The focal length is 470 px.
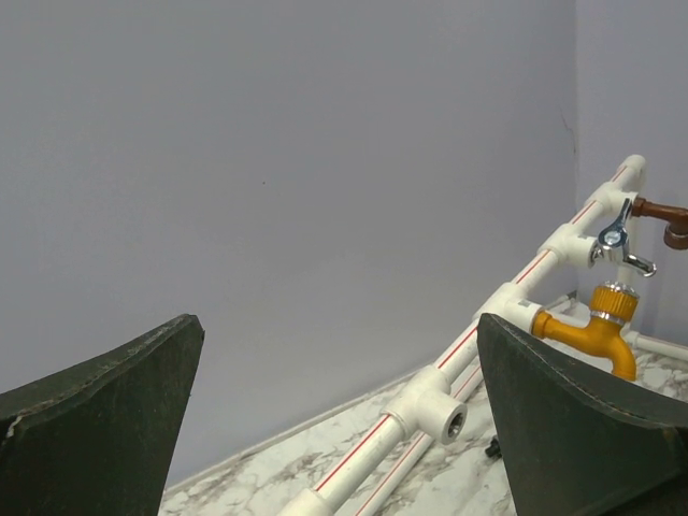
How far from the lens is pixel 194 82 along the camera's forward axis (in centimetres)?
62.6

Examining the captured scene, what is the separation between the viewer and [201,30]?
60.6 centimetres

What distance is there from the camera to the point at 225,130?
0.66 m

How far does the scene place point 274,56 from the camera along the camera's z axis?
649 mm

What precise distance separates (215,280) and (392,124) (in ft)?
1.24

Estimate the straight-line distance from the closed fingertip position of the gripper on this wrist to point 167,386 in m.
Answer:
0.05

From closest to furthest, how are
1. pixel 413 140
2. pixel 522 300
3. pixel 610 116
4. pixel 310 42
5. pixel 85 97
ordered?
pixel 522 300 < pixel 85 97 < pixel 310 42 < pixel 413 140 < pixel 610 116

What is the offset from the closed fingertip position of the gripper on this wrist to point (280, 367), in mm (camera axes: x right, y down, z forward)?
(-115, 180, 711)

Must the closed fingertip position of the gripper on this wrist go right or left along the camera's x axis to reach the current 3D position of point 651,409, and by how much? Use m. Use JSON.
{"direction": "right", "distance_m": 0.050}

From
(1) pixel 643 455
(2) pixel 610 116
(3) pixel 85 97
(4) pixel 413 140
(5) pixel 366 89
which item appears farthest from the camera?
(2) pixel 610 116

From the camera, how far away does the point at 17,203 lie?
60.7 centimetres

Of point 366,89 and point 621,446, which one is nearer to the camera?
point 621,446

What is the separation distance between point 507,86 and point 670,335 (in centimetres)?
59.1

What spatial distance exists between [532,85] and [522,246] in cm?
32.3

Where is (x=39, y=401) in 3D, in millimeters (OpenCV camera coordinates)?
(-52, 24, 80)

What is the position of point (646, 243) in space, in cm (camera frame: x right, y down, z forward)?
(58.1, -2.8, 86.5)

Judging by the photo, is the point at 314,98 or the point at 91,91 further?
the point at 314,98

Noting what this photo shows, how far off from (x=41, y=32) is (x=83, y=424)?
62.6cm

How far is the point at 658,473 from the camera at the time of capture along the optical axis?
0.196 ft

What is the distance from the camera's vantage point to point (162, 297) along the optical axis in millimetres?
725

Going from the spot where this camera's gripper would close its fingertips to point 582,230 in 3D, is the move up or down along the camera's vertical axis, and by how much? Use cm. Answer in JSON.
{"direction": "up", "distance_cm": 5.5}

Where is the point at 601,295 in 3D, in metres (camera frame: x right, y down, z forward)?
(0.242, 0.035, 0.425)

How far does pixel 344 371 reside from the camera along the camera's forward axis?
92.1cm

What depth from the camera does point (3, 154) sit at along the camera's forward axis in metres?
0.58

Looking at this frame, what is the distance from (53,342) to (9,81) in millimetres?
360

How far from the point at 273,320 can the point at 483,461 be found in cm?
42.4
